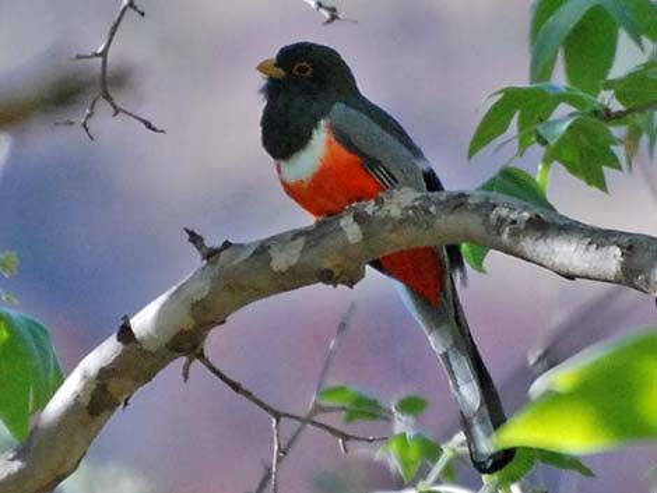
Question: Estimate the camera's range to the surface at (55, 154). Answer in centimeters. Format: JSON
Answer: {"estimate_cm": 145.0}

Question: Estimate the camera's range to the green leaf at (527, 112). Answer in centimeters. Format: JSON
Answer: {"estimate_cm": 90.3}

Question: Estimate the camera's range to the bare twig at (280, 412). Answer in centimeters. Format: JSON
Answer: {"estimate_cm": 94.2}

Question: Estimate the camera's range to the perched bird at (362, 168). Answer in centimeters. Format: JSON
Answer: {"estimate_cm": 102.2}

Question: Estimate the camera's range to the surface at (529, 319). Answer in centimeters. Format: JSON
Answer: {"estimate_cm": 138.8}

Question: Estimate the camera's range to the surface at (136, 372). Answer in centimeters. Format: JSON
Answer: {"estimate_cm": 89.8}

